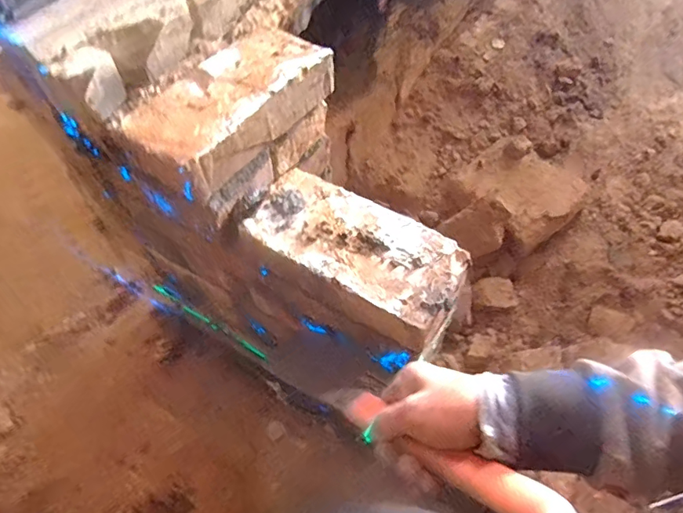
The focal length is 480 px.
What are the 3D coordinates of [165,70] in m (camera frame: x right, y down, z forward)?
(-0.197, -0.207, 0.545)

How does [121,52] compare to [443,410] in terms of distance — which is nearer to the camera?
[443,410]

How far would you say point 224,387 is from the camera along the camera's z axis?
899mm

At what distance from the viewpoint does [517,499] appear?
305 mm

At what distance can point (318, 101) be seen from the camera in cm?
59.5

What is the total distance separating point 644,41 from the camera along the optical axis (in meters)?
1.329

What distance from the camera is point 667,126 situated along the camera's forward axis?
1.119m

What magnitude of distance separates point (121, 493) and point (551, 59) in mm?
1364

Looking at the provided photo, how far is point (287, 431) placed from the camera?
84.9 centimetres

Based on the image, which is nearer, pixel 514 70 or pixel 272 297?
pixel 272 297

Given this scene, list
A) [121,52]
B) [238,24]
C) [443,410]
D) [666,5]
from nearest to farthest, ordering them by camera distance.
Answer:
[443,410] < [121,52] < [238,24] < [666,5]

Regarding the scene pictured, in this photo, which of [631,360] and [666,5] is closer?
[631,360]

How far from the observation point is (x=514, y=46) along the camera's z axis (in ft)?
4.197

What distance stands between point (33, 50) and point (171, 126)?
0.141 meters

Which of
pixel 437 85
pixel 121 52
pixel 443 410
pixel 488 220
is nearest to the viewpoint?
pixel 443 410

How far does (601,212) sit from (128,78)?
0.938 meters

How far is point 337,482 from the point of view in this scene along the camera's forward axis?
79.1 cm

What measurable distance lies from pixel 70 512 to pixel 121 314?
14.50 inches

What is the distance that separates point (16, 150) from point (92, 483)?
915mm

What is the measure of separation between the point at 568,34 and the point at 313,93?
108.8 centimetres

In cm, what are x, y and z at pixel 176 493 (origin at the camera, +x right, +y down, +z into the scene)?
(-27.2, 39.1, 80.2)

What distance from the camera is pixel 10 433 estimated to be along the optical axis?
85.1cm

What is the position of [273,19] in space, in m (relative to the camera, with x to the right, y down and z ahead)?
(-0.089, -0.312, 0.635)
